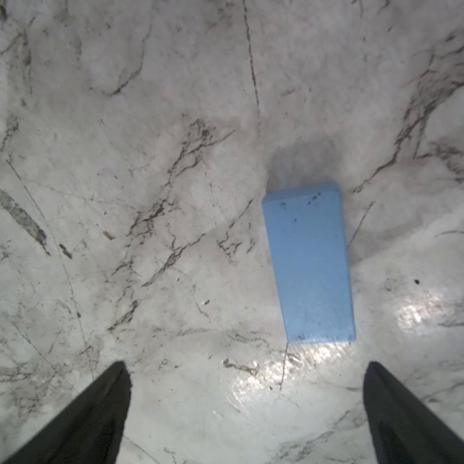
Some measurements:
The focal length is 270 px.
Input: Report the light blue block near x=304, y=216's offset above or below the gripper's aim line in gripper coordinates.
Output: Up by 4.4 cm.
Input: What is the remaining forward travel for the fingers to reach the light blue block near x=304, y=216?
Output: 2.9 cm.
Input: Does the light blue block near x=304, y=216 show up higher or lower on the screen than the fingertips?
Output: Higher.
